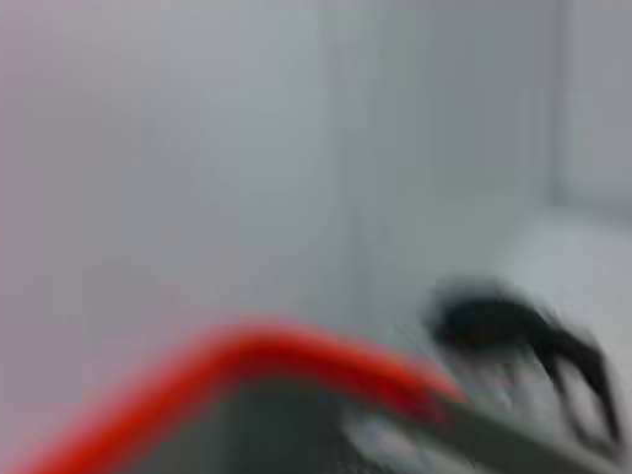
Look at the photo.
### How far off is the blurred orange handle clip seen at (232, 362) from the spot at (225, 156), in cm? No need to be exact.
12 centimeters

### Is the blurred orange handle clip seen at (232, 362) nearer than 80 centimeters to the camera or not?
yes

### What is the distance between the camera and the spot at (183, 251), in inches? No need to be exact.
17 inches

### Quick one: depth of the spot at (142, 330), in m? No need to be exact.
0.43 meters

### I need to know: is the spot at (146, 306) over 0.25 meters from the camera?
yes

